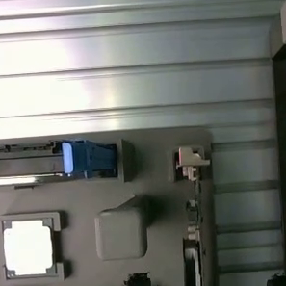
> Checking: how far is pixel (181,254) from my camera right now? [centimetres] Round it.
35
> Find the depth of pixel (98,139). [centimetres] Round it.
37
> How far off is pixel (27,106) from whoever took this picture? [centimetres] Round it.
38
> What's the depth to pixel (244,150)? [centimetres] Round it.
36
> What's the spatial distance between pixel (69,231) and pixel (244,150)? [centimetres] Round it.
18
> Distance of pixel (14,126) from the lens? [centimetres] Round it.
38
> For this image, determine the depth of pixel (95,268). [centimetres] Round it.
36
